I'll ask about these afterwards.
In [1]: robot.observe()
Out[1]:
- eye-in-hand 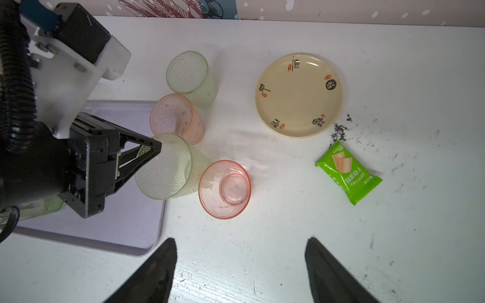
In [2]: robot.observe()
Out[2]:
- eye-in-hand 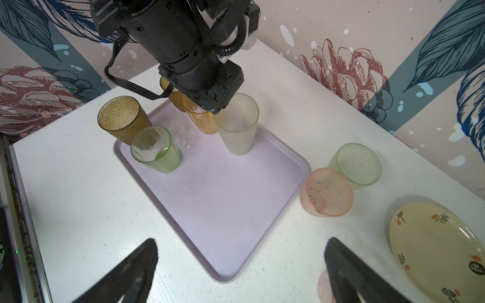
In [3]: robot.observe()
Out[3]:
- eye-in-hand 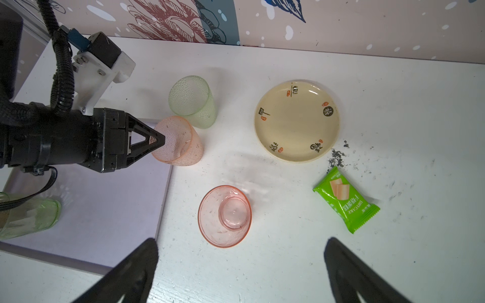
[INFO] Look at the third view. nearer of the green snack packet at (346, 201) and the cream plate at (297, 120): green snack packet
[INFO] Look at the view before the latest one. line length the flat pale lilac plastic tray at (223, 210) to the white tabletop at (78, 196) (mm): 307
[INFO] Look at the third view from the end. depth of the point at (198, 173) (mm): 231
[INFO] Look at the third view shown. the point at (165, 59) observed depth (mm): 422
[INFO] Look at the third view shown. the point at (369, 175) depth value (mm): 282
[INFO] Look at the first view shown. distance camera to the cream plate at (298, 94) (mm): 317
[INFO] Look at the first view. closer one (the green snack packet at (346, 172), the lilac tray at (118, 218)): green snack packet
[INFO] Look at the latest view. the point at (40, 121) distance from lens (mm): 154
